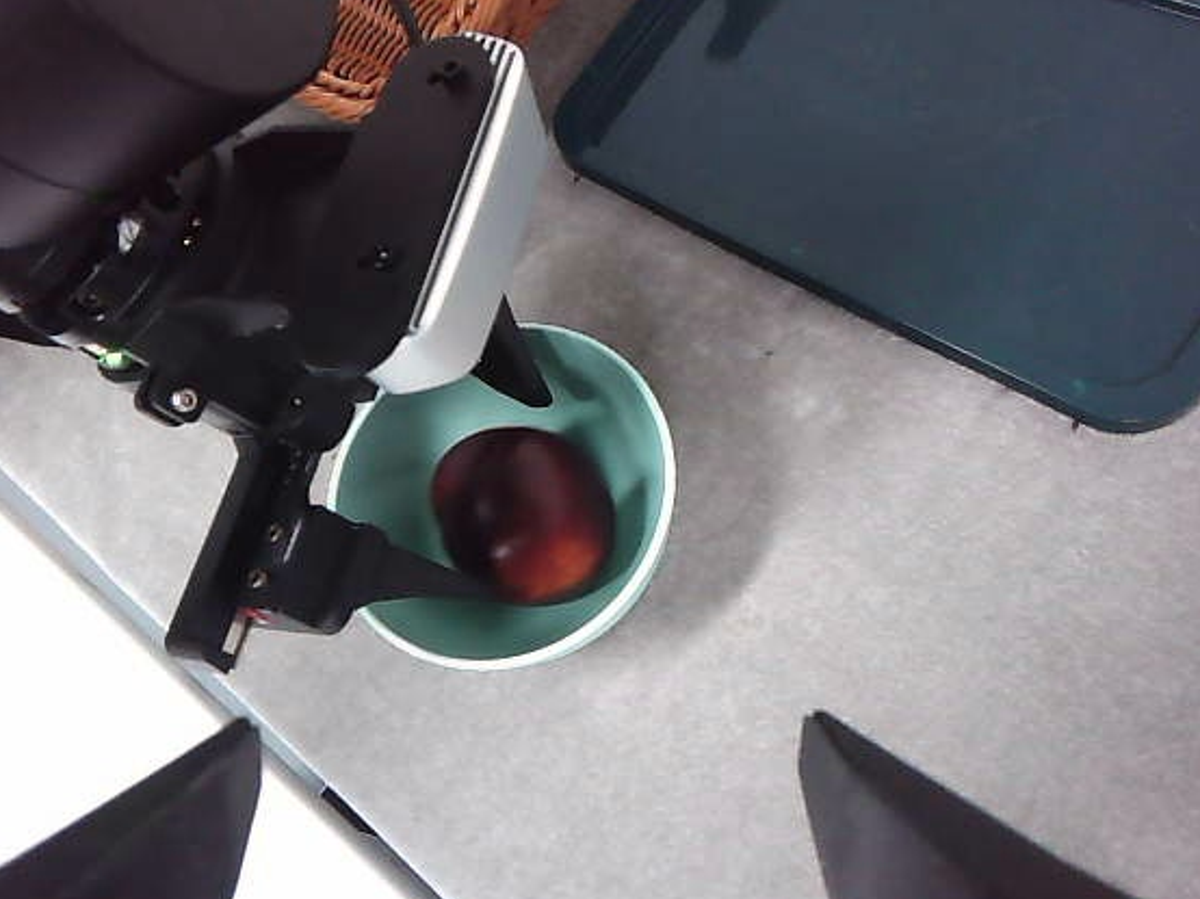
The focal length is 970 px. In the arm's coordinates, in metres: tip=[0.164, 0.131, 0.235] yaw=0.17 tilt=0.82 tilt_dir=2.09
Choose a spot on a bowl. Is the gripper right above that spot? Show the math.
Bowl: pixel (622, 430)
Spot straight below the gripper: (757, 853)
Error right in the picture ≈ -0.030 m
Error up in the picture ≈ 0.136 m
Picture right, in the arm's axes = (cos(yaw), sin(yaw)) = (cos(0.17), sin(0.17)) = (0.986, 0.169)
Picture up, in the arm's axes = (-sin(yaw), cos(yaw)) = (-0.169, 0.986)
Move = error right × picture right + error up × picture up = -0.030 × (0.986, 0.169) + 0.136 × (-0.169, 0.986) = (-0.053, 0.129) m
Target = tip + move = (0.164, 0.131) + (-0.053, 0.129) = (0.111, 0.260) m
Length of the move = √((-0.053)² + 0.129²) = 0.139 m
Lined up (within 0.02 m)? 0.139 ≥ 0.02, so no
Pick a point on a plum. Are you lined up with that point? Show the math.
Plum: pixel (525, 518)
Spot straight below the gripper: (757, 853)
Error right in the picture ≈ -0.054 m
Error up in the picture ≈ 0.092 m
Picture right, in the arm's axes = (cos(yaw), sin(yaw)) = (cos(0.17), sin(0.17)) = (0.986, 0.169)
Picture up, in the arm's axes = (-sin(yaw), cos(yaw)) = (-0.169, 0.986)
Move = error right × picture right + error up × picture up = -0.054 × (0.986, 0.169) + 0.092 × (-0.169, 0.986) = (-0.069, 0.082) m
Target = tip + move = (0.164, 0.131) + (-0.069, 0.082) = (0.095, 0.213) m
Length of the move = √((-0.069)² + 0.082²) = 0.107 m
Lined up (within 0.02 m)? 0.107 ≥ 0.02, so no
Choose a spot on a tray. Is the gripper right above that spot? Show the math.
Tray: pixel (904, 148)
Spot straight below the gripper: (757, 853)
Error right in the picture ≈ 0.075 m
Error up in the picture ≈ 0.249 m
Picture right, in the arm's axes = (cos(yaw), sin(yaw)) = (cos(0.17), sin(0.17)) = (0.986, 0.169)
Picture up, in the arm's axes = (-sin(yaw), cos(yaw)) = (-0.169, 0.986)
Move = error right × picture right + error up × picture up = 0.075 × (0.986, 0.169) + 0.249 × (-0.169, 0.986) = (0.032, 0.258) m
Target = tip + move = (0.164, 0.131) + (0.032, 0.258) = (0.196, 0.389) m
Length of the move = √(0.032² + 0.258²) = 0.260 m
Lined up (within 0.02 m)? 0.260 ≥ 0.02, so no
